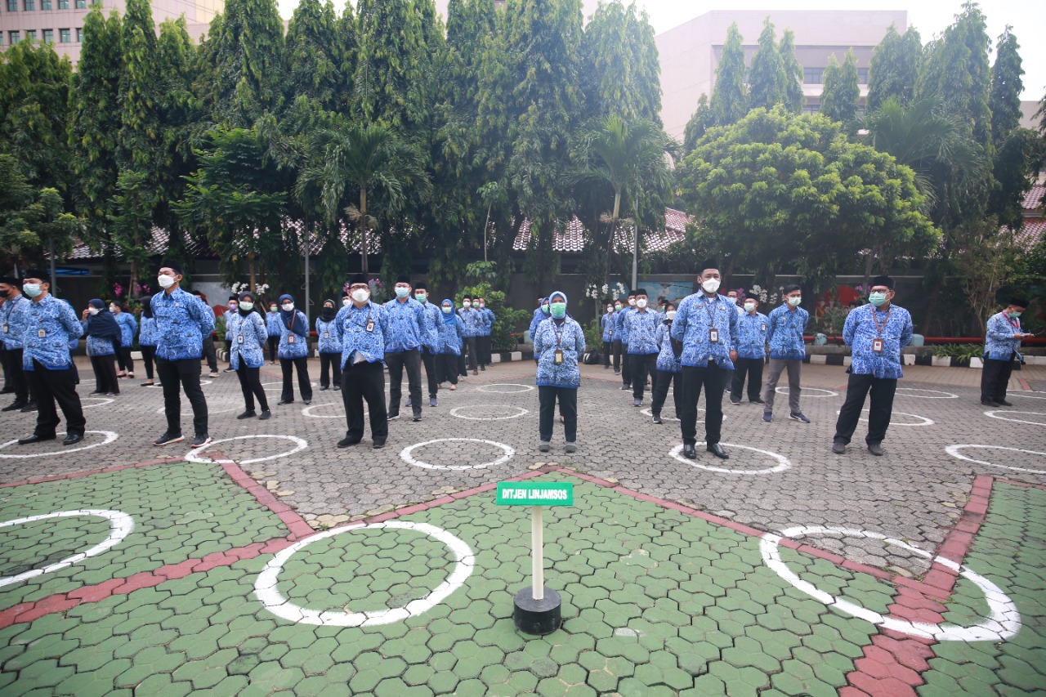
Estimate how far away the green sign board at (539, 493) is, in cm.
268.4
